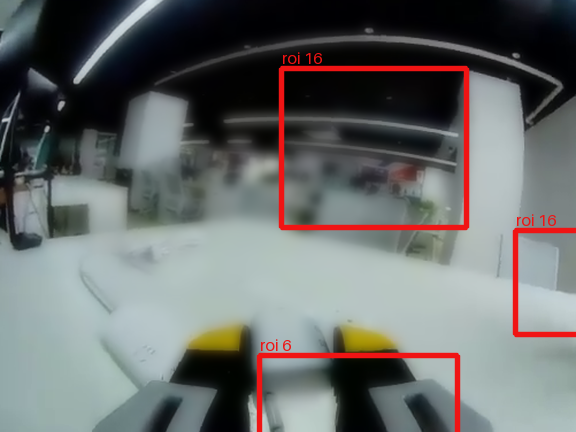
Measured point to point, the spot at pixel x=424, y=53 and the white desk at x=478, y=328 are 272 centimetres apart.
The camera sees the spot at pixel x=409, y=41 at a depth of 172 centimetres.
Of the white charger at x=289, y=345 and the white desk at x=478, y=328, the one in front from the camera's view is the white charger.
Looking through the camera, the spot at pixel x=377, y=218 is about 105 centimetres away.
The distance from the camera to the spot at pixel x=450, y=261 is 213 centimetres.
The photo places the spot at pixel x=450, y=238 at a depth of 229 centimetres.
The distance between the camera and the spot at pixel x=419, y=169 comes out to 383 centimetres.
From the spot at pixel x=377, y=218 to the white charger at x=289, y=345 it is 104 centimetres.
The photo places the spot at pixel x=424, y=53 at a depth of 186 centimetres.
